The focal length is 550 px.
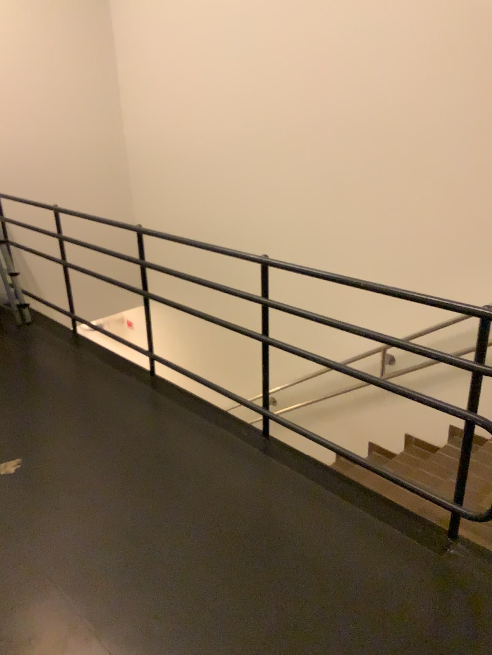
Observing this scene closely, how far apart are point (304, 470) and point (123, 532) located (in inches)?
31.2

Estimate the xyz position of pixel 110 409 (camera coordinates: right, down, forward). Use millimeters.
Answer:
(-711, 471, 2900)

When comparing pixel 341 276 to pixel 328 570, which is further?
pixel 341 276

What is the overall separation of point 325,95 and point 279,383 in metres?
2.09

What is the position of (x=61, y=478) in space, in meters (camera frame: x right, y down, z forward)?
(-0.79, 0.68, 2.37)

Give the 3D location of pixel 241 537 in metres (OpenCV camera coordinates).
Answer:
(-0.01, 0.80, 2.01)

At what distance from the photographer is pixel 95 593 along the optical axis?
5.91 ft

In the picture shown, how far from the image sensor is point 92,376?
326 cm

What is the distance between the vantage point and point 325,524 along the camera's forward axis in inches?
81.2

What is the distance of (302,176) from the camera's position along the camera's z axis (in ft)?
11.6

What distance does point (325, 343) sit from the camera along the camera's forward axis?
3729 mm

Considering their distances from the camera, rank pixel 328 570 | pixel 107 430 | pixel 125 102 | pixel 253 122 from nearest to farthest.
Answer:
1. pixel 328 570
2. pixel 107 430
3. pixel 253 122
4. pixel 125 102

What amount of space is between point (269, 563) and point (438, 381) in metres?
1.75

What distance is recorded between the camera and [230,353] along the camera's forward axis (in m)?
4.81

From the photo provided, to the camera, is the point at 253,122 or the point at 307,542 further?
the point at 253,122

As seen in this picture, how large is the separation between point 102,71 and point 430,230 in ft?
10.3

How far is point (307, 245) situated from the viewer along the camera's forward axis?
12.0 feet

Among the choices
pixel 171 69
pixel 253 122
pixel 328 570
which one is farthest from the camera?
pixel 171 69

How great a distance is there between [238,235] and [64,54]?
2.01 m

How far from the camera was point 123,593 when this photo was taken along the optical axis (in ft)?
5.90

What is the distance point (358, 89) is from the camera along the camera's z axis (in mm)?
3074

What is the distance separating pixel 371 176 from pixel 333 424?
1808mm

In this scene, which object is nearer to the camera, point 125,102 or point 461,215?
point 461,215
